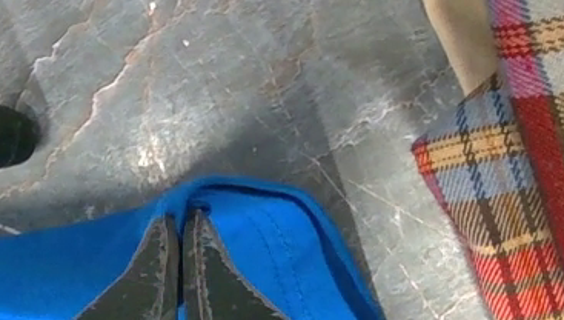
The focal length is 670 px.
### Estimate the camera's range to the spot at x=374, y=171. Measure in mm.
197

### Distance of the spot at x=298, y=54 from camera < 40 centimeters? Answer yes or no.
yes

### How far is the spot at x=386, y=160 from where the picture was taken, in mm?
196

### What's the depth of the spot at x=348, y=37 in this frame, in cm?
18.9

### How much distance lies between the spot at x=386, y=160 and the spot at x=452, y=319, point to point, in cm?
5.2

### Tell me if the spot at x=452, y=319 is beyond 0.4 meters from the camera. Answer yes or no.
no

